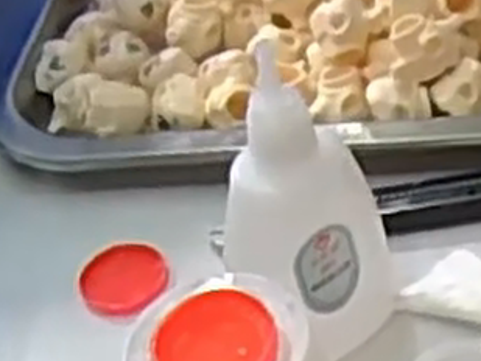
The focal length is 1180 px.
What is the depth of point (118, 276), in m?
0.352
